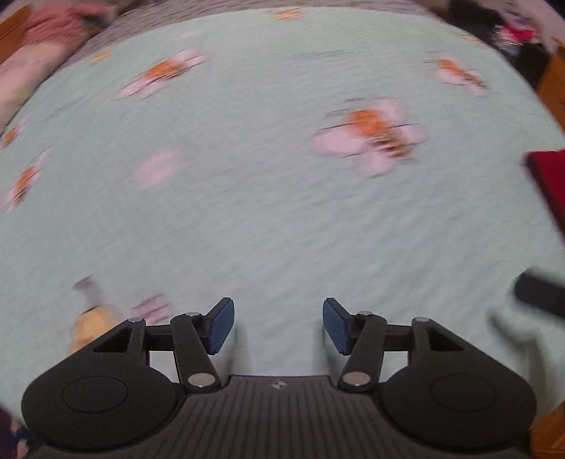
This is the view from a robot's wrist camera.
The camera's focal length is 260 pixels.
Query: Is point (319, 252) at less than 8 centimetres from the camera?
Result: Nope.
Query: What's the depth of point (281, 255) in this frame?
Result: 19.0 centimetres.
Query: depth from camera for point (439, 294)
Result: 15.2 centimetres.
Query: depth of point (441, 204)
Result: 18.1 centimetres.
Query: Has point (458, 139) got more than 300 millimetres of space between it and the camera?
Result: Nope.
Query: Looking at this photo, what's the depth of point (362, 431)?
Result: 4.3 centimetres.
